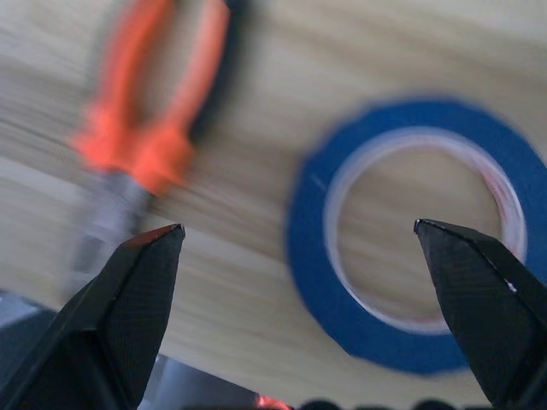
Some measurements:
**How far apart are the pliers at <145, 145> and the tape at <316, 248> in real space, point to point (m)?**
~0.085 m.

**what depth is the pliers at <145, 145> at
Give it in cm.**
~14.0 cm.

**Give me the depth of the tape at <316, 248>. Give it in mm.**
~151 mm.

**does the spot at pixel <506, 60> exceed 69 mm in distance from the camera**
Yes.

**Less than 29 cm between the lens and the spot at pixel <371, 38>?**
Yes.

